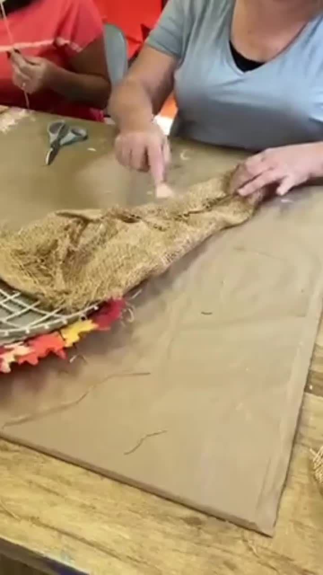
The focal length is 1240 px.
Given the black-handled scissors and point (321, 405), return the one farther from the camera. black-handled scissors
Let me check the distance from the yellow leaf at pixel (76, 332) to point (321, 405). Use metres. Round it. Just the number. 0.5
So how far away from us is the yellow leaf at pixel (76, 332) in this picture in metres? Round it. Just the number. 2.7
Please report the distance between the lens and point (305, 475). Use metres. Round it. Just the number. 2.5
